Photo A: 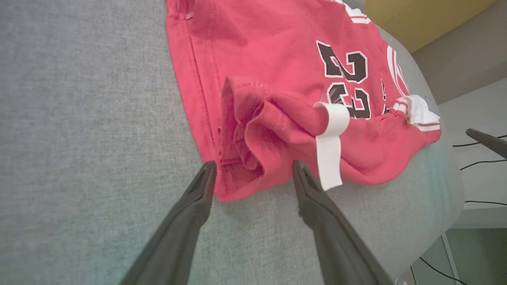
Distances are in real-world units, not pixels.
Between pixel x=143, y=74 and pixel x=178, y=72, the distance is 2.3 centimetres.
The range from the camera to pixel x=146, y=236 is 10.7 centimetres.
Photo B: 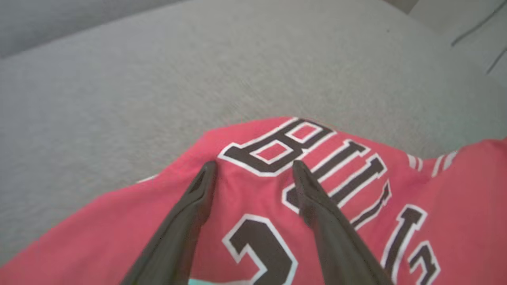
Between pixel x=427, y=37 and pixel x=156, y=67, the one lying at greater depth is pixel x=427, y=37.
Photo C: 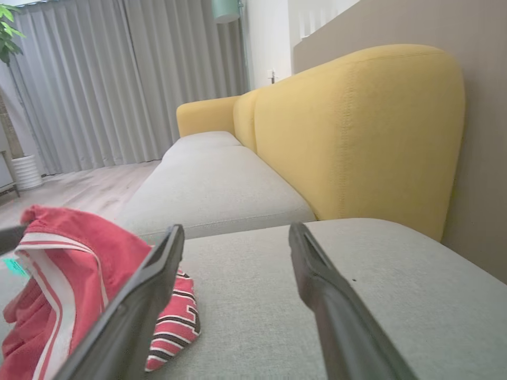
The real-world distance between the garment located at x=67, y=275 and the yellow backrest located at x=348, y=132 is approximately 56.6 centimetres.
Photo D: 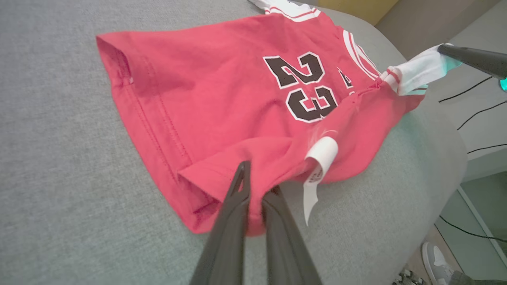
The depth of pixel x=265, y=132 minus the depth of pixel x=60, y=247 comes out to 7.0 centimetres.
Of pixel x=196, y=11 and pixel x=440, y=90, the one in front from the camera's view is pixel x=196, y=11.
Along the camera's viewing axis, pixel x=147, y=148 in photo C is 362.0 centimetres out.
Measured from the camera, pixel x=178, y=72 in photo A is 13.6 centimetres away.
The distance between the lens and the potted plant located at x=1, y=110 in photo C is 264.4 centimetres.
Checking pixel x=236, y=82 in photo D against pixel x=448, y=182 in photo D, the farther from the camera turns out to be pixel x=448, y=182 in photo D.
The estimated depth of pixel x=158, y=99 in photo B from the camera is 15.0 centimetres.
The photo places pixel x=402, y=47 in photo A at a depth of 52.9 centimetres.
